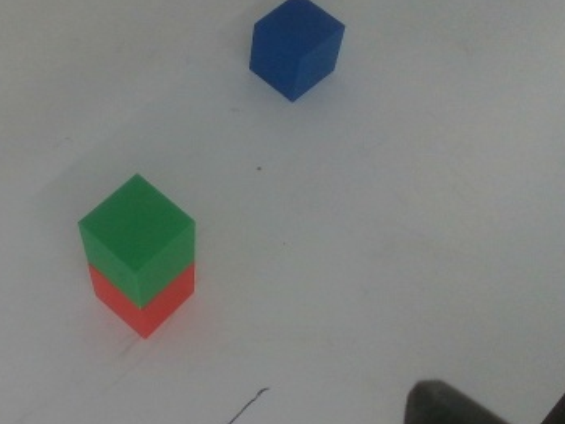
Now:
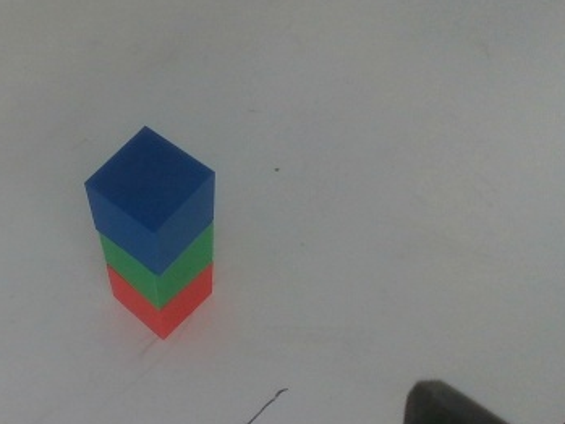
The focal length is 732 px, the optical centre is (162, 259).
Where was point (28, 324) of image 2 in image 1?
[9, 323]
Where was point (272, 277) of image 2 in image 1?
[255, 276]
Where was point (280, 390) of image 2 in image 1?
[262, 389]
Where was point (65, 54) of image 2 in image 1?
[47, 51]
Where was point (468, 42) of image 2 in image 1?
[449, 43]
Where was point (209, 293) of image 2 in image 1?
[192, 292]
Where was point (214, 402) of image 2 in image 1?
[196, 401]
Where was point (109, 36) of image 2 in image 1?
[91, 34]
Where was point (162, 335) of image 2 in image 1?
[144, 334]
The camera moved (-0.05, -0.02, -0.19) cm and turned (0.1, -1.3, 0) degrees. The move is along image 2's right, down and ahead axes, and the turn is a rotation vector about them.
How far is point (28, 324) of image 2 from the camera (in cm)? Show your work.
In image 1: (9, 323)
Lens distortion: small
Without the rotation = (9, 323) rotated by (-0.1, 1.3, 0) degrees = (26, 324)
Shift in x = 26 - 28 = -2 px, too small to triangulate
Estimated depth: about 52.3 cm
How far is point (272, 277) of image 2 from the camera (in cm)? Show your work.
In image 1: (255, 276)
Lens distortion: small
Without the rotation = (255, 276) rotated by (-0.1, 1.3, 0) degrees = (272, 277)
Shift in x = 272 - 272 = 0 px, too small to triangulate
Estimated depth: about 53.1 cm
